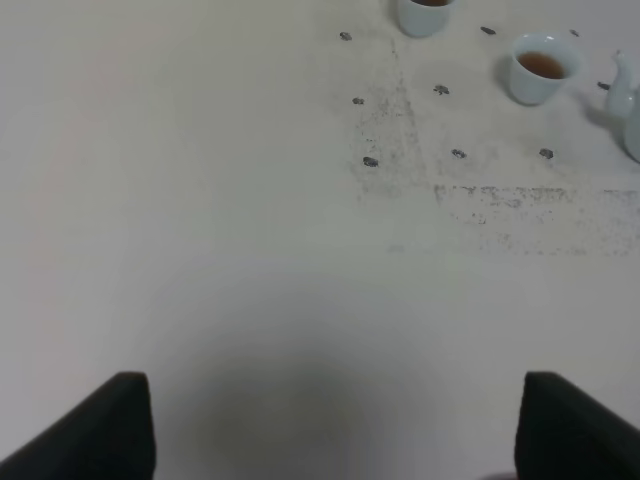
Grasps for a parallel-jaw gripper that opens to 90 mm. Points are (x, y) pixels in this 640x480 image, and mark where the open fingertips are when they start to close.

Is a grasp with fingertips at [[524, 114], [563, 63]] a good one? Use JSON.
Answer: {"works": true}

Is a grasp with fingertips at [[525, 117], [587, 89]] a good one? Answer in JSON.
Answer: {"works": false, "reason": "blocked"}

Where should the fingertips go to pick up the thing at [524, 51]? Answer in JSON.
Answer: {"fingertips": [[508, 56], [561, 110]]}

